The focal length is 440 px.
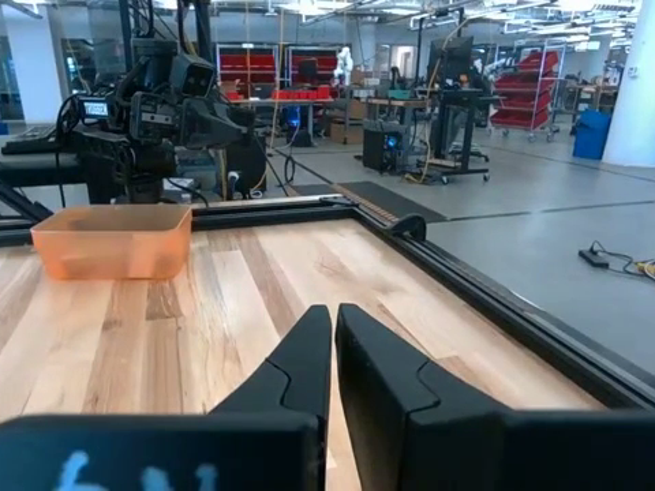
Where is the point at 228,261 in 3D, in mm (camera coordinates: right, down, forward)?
(-142, 23, 621)

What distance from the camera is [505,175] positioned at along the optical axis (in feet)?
18.839

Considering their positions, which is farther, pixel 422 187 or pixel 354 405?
pixel 422 187

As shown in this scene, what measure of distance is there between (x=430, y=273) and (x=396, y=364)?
541 millimetres

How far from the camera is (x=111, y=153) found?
71.9cm

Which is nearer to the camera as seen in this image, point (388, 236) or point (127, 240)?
point (127, 240)

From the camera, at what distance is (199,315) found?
1.552 ft

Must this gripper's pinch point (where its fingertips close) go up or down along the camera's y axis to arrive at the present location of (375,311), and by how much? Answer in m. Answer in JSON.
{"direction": "down", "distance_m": 0.054}

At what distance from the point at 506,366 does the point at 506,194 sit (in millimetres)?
5018

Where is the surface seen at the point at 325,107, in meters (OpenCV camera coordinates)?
(-0.037, -1.687, 5.427)

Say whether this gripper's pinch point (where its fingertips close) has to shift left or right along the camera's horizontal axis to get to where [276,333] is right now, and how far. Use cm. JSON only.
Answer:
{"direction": "left", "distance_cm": 5.4}

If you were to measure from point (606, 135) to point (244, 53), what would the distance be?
4.712 metres

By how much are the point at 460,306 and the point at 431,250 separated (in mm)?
153

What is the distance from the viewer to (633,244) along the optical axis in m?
3.670

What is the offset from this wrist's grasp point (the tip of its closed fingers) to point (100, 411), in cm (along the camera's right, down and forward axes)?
(-17.9, 11.0, 21.9)

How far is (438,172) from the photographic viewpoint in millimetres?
5636

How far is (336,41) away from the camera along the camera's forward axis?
5.105 m

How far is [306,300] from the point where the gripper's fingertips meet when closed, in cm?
41.2

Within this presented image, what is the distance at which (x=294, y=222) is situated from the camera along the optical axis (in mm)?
799

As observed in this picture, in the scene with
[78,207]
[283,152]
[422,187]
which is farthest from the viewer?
[283,152]

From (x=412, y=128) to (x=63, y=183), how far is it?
16.285ft

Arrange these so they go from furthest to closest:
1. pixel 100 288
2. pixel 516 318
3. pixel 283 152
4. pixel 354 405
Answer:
pixel 283 152, pixel 100 288, pixel 516 318, pixel 354 405

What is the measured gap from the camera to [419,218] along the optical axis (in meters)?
0.720

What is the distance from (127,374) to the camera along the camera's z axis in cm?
37.3

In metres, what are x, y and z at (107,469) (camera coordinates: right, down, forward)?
(-0.018, 0.019, 0.035)

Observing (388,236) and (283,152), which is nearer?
(388,236)

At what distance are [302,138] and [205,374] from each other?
5.381 m
